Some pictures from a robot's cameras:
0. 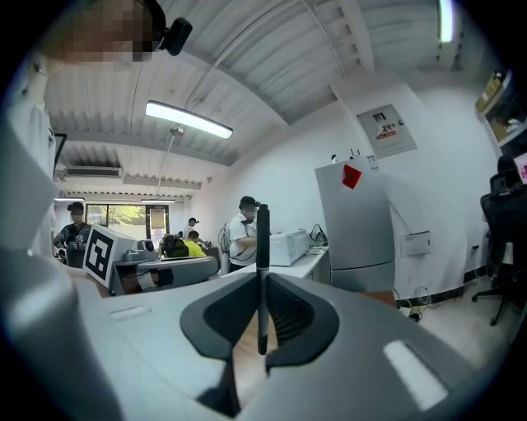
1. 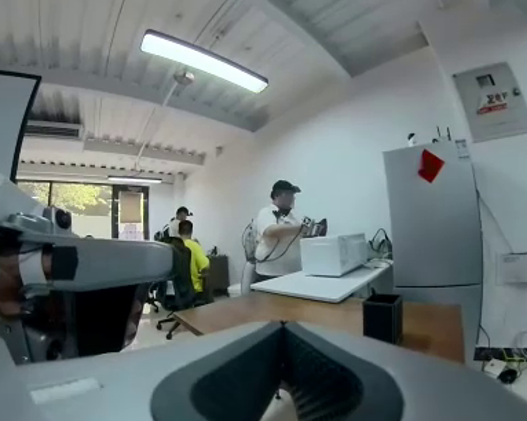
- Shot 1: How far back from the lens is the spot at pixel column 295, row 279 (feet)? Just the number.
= 4
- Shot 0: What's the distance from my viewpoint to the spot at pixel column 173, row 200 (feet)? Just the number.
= 13
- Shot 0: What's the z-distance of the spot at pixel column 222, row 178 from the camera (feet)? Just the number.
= 11
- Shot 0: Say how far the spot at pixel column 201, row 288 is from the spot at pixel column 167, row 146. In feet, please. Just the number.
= 9
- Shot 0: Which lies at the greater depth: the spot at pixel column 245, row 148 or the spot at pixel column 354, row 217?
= spot at pixel column 245, row 148
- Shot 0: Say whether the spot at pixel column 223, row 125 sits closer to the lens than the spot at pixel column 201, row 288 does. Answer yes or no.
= No
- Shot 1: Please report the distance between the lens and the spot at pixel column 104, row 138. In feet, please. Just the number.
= 11
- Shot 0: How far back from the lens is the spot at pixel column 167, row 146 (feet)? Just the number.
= 6
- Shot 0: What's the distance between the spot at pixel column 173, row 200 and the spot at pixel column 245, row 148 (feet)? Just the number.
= 12
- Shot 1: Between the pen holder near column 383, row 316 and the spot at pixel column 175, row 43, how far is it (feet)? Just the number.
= 7
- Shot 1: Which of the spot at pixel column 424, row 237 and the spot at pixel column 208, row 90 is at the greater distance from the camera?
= spot at pixel column 208, row 90
